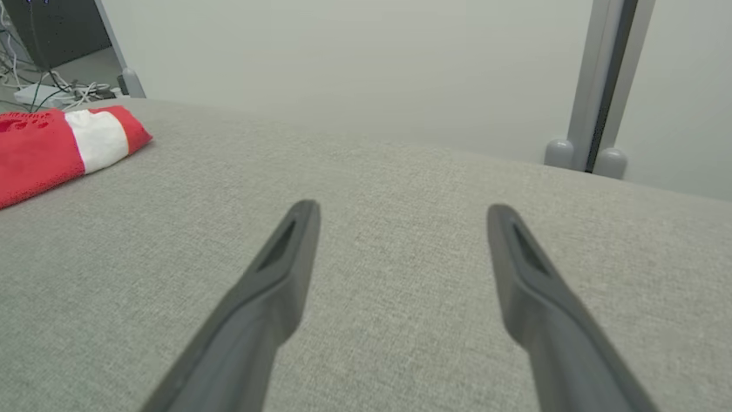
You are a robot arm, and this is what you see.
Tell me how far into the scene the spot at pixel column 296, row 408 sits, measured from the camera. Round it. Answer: roughly 19 centimetres
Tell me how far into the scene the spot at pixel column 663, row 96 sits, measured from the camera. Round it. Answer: roughly 49 centimetres
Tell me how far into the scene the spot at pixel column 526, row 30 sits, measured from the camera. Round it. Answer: roughly 53 centimetres
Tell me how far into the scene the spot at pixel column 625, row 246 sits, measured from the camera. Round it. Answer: roughly 24 centimetres
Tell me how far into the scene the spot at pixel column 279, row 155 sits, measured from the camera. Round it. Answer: roughly 38 centimetres
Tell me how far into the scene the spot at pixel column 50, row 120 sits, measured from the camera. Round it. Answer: roughly 41 centimetres
